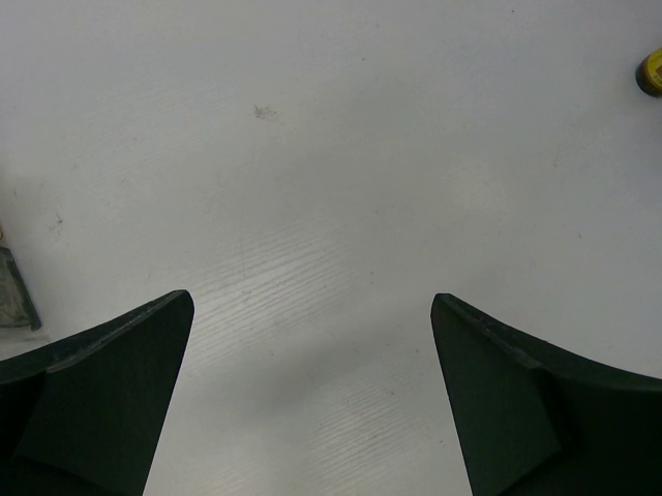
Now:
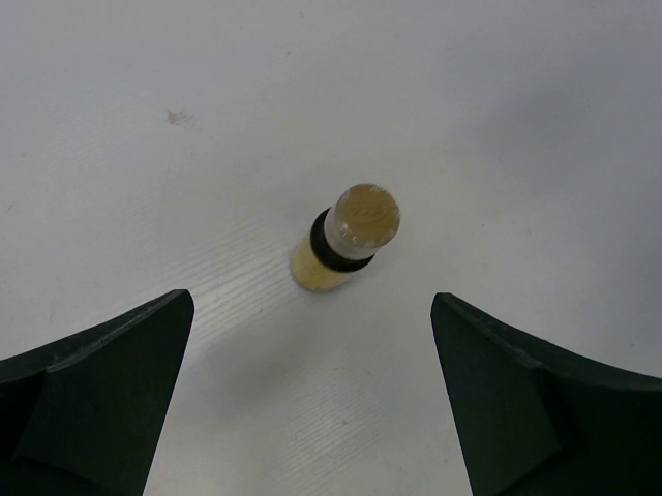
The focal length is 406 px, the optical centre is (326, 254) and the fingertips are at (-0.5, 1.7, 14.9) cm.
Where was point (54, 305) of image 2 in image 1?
[151, 266]
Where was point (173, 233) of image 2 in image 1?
[253, 212]
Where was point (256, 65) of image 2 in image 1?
[333, 69]
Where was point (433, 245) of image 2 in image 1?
[485, 241]
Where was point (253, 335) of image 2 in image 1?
[316, 307]
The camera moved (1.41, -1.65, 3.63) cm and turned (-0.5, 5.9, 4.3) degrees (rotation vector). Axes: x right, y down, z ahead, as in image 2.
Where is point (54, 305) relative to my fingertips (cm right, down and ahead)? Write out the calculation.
Match in image 1: (151, 266)
Lens distortion: too large to triangulate
Estimated depth ≈ 27.9 cm
Right of the camera ≈ -19.0 cm
Down from the camera ≈ 3.5 cm
Offset = (right, down, depth) - fingertips = (-19.0, 3.5, 27.9) - (-0.5, 1.7, 14.9) = (-18.5, 1.8, 13.0) cm
Between the fingers? no
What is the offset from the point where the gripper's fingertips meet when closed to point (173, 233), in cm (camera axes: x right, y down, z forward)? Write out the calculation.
Match in image 1: (253, 212)
Lens distortion: small
Without the rotation = (253, 212) rotated by (0.5, -5.9, -4.3) degrees = (206, 215)
Parallax in x = 206 - 173 = 33 px
Pixels from centre = 206 - 326 = -120 px
Depth = (focal length · move right - pixels from centre · move ahead) / parallax = (406 · 1.41 - (-120) · 3.63) / 33 = (572.46 - (-435.6)) / 33 = 1008.06 / 33 = 30.5 cm
Right of the camera ≈ -11.7 cm
Down from the camera ≈ -1.6 cm
Offset = (right, down, depth) - fingertips = (-11.7, -1.6, 30.5) - (-0.5, 1.7, 14.9) = (-11.2, -3.3, 15.6) cm
Between the fingers? no
